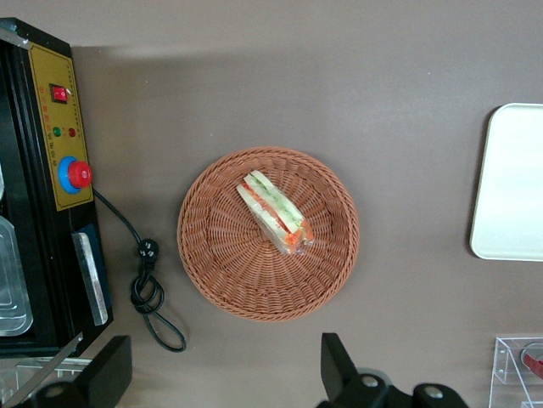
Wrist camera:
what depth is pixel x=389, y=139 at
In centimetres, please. 55.2 cm
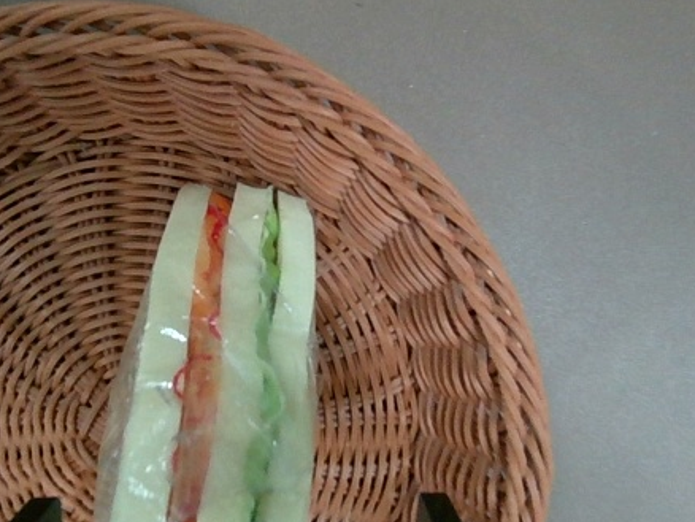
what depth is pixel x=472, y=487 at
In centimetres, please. 21.1 cm
